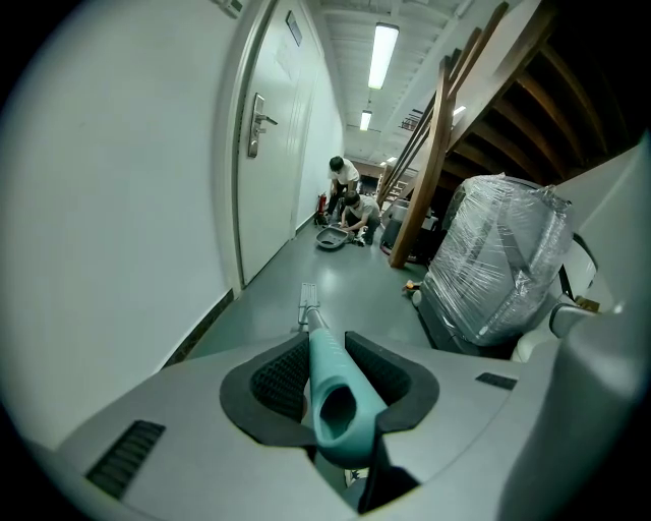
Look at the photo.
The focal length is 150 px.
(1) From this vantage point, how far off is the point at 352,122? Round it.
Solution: about 355 cm
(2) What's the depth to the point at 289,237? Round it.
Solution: about 185 cm
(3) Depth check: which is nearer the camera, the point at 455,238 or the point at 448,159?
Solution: the point at 455,238
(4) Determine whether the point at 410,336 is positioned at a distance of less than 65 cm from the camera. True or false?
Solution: false
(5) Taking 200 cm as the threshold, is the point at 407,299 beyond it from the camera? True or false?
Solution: false
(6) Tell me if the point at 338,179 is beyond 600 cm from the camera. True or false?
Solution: false
